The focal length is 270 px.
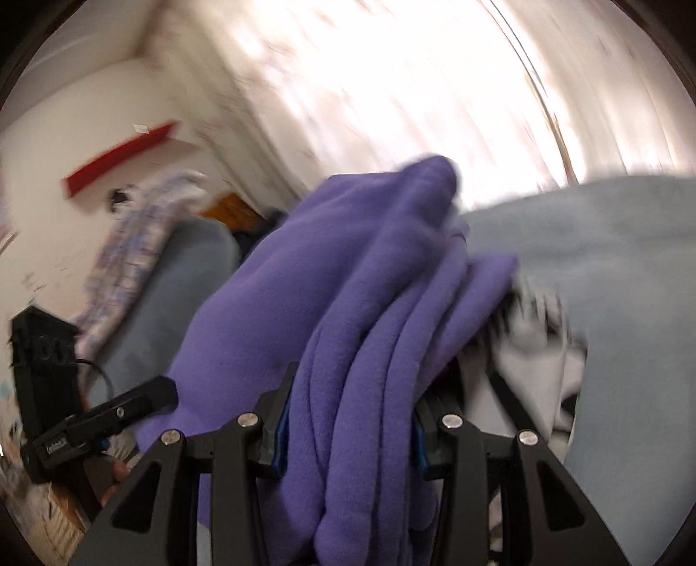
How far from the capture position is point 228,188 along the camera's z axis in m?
1.22

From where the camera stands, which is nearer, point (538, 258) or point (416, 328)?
point (416, 328)

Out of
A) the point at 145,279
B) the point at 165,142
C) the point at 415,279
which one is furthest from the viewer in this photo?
the point at 165,142

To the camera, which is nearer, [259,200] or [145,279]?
[145,279]

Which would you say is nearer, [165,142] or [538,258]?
[538,258]

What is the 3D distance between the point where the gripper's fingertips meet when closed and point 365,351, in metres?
0.04

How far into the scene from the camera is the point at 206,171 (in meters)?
1.19

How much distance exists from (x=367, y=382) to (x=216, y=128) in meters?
1.45

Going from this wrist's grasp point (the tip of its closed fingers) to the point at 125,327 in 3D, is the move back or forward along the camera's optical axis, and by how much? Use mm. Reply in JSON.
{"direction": "forward", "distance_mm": 329}

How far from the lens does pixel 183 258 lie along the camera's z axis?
22.47 inches

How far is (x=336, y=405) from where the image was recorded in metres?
0.09

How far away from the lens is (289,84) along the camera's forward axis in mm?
747

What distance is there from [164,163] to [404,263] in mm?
1543

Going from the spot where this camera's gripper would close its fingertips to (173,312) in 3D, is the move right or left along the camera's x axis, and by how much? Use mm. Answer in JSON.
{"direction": "left", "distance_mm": 426}

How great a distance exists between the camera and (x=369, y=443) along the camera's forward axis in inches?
2.91

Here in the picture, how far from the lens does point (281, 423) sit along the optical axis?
8.1 centimetres

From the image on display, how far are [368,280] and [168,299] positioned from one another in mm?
612

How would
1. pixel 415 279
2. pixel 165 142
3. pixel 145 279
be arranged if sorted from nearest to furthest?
pixel 415 279 < pixel 145 279 < pixel 165 142

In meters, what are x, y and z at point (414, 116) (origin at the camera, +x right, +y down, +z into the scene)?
(0.210, -0.591, 0.694)

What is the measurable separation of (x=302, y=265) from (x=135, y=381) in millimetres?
606

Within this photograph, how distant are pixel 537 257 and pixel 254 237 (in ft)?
3.31

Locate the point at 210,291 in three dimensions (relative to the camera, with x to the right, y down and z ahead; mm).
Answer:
(-365, -23, 637)

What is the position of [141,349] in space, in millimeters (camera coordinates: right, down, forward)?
(-485, 114, 476)

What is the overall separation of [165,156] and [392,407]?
160.8 cm

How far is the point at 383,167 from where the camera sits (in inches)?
34.58

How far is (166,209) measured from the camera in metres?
0.50

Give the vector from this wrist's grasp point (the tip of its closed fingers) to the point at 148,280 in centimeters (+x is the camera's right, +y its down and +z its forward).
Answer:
(-48.1, -8.4, 37.5)
